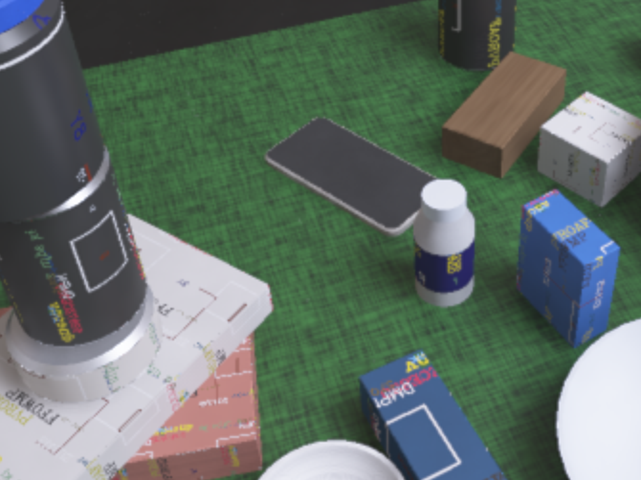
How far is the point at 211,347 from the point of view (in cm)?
64.0

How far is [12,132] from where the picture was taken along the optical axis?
0.473 meters

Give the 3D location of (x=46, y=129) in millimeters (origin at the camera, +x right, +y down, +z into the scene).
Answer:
(-127, -53, 483)

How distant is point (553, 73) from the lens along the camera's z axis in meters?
0.838

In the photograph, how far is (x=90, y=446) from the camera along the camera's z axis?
596mm

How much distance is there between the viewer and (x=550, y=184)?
0.793 meters

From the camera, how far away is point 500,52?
893mm

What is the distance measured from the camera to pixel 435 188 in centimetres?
66.9

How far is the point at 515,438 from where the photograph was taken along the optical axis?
63.5 centimetres

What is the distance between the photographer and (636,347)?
2.083 feet
